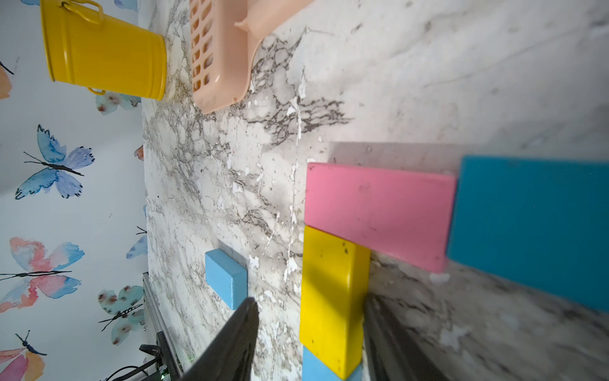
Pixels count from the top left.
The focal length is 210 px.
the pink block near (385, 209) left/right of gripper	Right
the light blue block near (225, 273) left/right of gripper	Left
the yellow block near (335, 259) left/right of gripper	Right
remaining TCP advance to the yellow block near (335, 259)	1 cm
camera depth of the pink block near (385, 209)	8 cm
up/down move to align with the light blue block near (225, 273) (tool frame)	5 cm down
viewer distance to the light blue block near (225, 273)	18 cm
